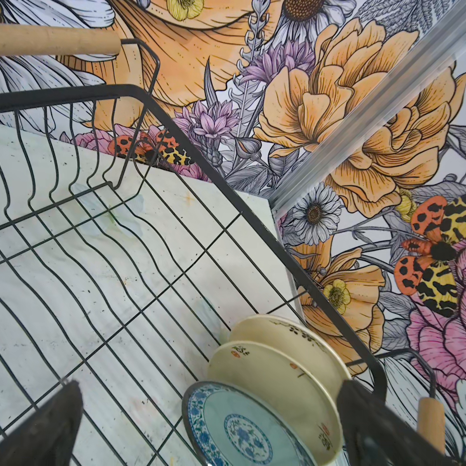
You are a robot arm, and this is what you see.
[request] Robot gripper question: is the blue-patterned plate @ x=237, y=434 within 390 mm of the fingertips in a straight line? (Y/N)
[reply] Y
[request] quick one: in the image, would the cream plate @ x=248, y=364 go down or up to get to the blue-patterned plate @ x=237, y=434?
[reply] down
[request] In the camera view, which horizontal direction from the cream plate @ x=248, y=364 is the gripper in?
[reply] left
